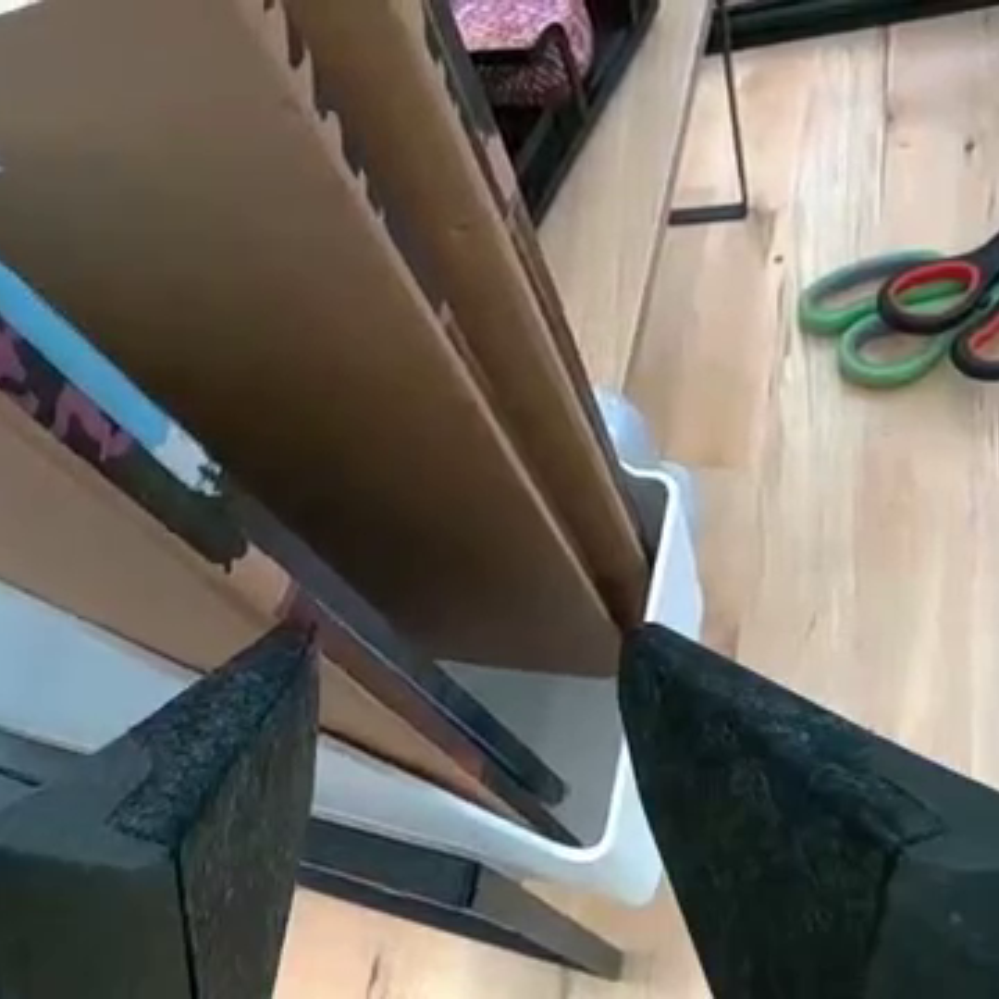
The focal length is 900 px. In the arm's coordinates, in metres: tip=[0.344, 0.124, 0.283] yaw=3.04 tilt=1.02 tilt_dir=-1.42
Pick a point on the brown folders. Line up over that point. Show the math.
Brown folders: pixel (337, 364)
Going straight down, the gripper lands at: (726, 985)
Error right in the picture ≈ -0.013 m
Error up in the picture ≈ 0.042 m
Picture right, in the arm's axes = (cos(yaw), sin(yaw)) = (cos(3.04), sin(3.04)) = (-0.995, 0.101)
Picture up, in the arm's axes = (-sin(yaw), cos(yaw)) = (-0.101, -0.995)
Move = error right · picture right + error up · picture up = -0.013 · (-0.995, 0.101) + 0.042 · (-0.101, -0.995) = (0.009, -0.043) m
New position = tip + move = (0.344, 0.124) + (0.009, -0.043) = (0.353, 0.081) m
Length of the move = √(0.009² + (-0.043)²) = 0.044 m
Lined up before the move (within 0.02 m)? 0.044 ≥ 0.02, so no
